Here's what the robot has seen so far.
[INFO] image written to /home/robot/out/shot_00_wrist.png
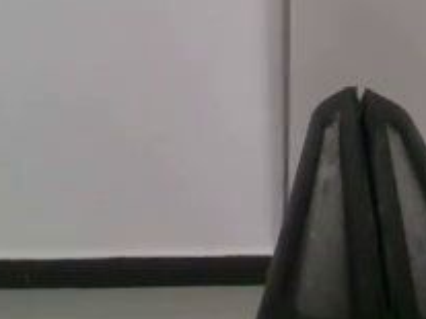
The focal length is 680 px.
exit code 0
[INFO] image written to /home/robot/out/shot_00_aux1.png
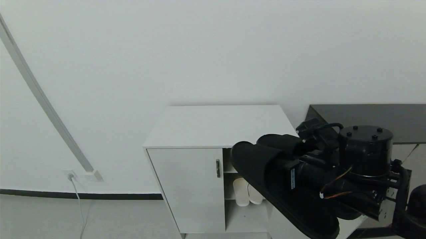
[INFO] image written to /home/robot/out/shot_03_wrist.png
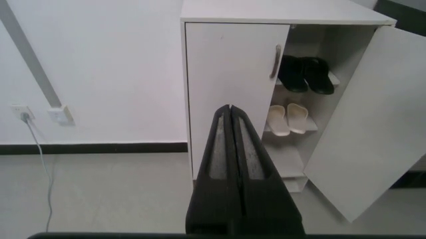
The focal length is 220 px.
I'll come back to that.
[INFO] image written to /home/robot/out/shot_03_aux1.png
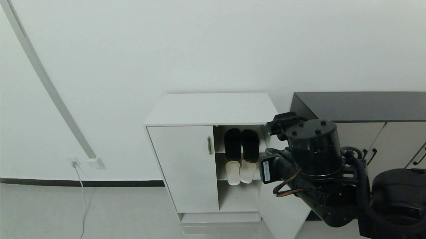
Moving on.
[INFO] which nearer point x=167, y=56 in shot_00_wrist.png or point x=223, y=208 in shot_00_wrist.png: point x=167, y=56 in shot_00_wrist.png
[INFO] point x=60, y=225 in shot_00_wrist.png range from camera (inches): 37.3
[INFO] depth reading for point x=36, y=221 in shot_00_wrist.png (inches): 37.2
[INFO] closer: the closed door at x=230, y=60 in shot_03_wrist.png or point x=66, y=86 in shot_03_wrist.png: closed door at x=230, y=60 in shot_03_wrist.png
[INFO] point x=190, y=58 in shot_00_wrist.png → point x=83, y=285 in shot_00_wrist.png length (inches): 17.1
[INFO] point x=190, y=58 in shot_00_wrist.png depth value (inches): 29.2
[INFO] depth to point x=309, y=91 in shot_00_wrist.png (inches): 17.4
